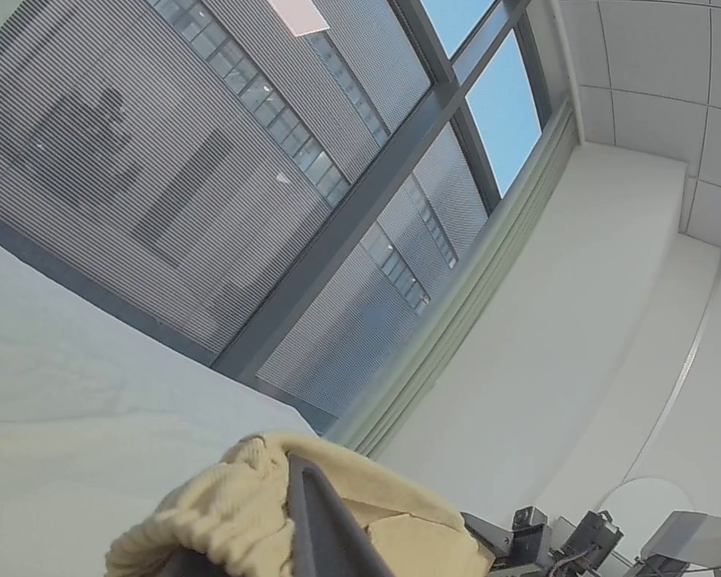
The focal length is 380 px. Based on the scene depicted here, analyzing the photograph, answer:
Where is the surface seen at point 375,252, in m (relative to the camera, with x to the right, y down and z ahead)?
(0.068, -0.157, 1.714)

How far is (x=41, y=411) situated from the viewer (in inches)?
15.62

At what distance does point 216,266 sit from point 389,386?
103.7cm

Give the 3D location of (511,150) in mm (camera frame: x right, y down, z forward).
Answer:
(943, -814, 2257)

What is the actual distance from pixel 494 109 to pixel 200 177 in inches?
65.43

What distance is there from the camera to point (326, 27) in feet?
4.018

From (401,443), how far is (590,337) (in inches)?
48.53

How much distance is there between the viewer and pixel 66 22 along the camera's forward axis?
26.07 inches

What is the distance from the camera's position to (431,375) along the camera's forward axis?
212.8cm

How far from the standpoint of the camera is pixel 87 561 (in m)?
0.279

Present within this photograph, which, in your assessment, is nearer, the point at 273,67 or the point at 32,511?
the point at 32,511

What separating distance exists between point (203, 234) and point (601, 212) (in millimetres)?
2406

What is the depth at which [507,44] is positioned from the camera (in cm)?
194.0

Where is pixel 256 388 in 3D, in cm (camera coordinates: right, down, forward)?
(-40.9, 41.4, 150.6)

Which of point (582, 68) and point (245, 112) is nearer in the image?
point (245, 112)

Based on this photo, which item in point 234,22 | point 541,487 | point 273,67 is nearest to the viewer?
point 234,22

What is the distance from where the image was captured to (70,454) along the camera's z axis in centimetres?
38.6

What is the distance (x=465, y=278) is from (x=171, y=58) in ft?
5.430

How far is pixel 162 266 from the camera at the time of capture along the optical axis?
116.3 centimetres

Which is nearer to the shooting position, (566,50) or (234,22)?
(234,22)

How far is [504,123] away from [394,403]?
5.489ft

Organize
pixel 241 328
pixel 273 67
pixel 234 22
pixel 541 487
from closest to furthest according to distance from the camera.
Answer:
1. pixel 234 22
2. pixel 273 67
3. pixel 241 328
4. pixel 541 487

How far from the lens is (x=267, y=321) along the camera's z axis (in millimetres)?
1458
